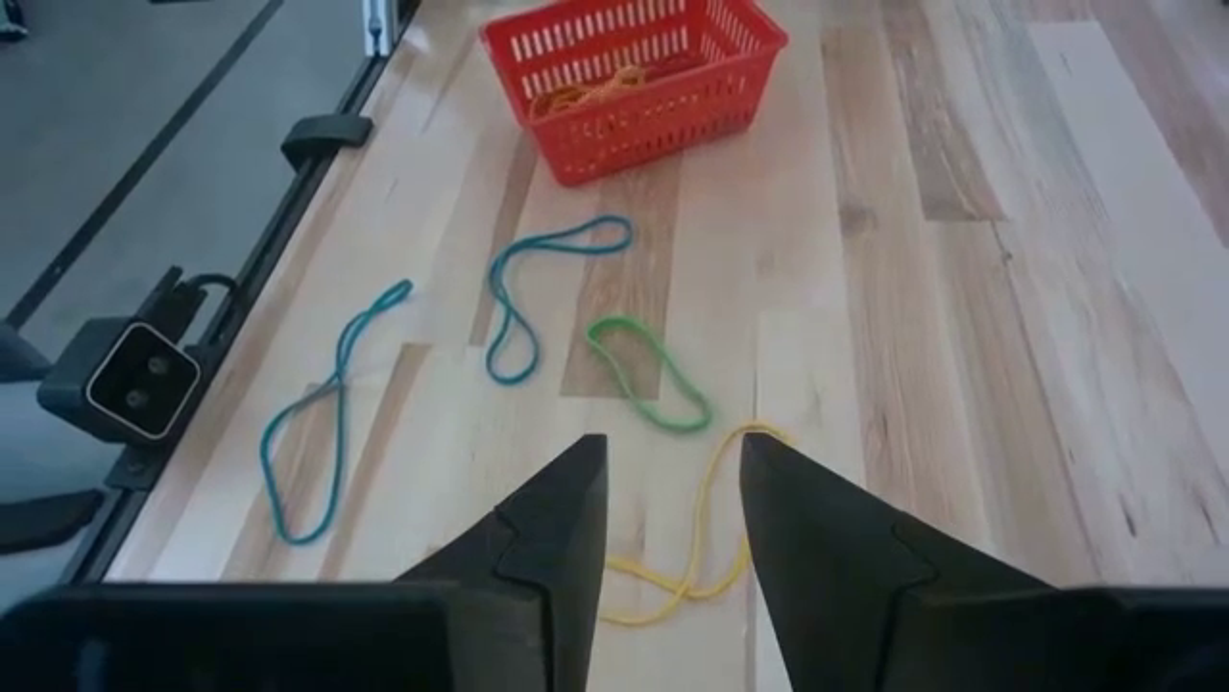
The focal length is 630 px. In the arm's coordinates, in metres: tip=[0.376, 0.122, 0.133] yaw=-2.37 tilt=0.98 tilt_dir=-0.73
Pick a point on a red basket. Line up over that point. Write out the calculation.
Red basket: at (565, 45)
Spot straight below the gripper: (688, 633)
Error right in the picture ≈ -0.057 m
Error up in the picture ≈ 0.341 m
Picture right, in the arm's axes = (cos(yaw), sin(yaw)) = (cos(-2.37), sin(-2.37)) = (-0.717, -0.697)
Picture up, in the arm's axes = (-sin(yaw), cos(yaw)) = (0.697, -0.717)
Move = error right × picture right + error up × picture up = -0.057 × (-0.717, -0.697) + 0.341 × (0.697, -0.717) = (0.279, -0.205) m
New position = tip + move = (0.376, 0.122) + (0.279, -0.205) = (0.655, -0.083) m
Distance to move = √(0.279² + (-0.205)²) = 0.346 m
Lined up already (within 0.02 m)? 0.346 ≥ 0.02, so no
